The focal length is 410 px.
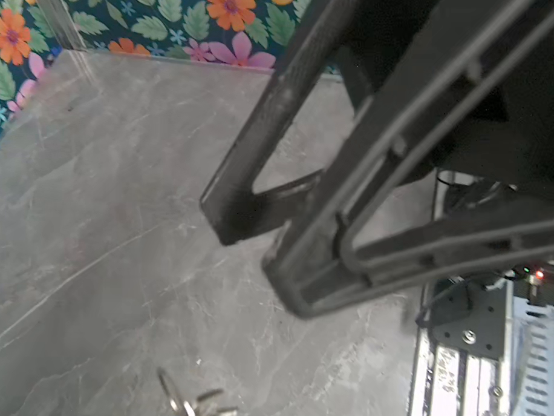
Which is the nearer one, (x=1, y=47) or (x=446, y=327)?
(x=446, y=327)

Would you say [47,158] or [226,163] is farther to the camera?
[47,158]

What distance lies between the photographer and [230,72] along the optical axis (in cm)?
70.9

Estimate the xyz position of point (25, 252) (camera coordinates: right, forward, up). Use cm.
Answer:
(-37.5, 55.1, -6.1)

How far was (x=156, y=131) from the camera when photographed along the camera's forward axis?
0.651 meters

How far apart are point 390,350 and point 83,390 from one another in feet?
1.188

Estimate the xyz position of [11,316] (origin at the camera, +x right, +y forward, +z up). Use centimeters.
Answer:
(-36.5, 50.3, -14.0)

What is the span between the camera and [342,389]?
0.454 m

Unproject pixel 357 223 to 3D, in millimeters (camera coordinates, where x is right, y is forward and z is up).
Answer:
(15, 85, -3)

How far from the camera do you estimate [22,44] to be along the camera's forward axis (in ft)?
2.337

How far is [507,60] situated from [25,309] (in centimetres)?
59.7

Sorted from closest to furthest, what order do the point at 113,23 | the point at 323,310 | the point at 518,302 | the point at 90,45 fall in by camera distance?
the point at 323,310 < the point at 518,302 < the point at 113,23 < the point at 90,45

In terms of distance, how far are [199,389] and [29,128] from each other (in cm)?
53.0

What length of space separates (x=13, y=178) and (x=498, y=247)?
717 mm

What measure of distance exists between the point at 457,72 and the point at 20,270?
0.620 metres

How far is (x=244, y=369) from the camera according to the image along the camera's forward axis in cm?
46.5

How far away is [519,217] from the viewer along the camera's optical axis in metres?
0.093

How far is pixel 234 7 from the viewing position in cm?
69.4

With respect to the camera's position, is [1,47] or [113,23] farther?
[113,23]

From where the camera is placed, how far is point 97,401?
1.474 ft

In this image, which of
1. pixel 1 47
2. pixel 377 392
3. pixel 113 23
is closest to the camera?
pixel 377 392

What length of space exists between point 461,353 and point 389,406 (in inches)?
3.74

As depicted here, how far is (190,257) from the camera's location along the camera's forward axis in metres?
0.538
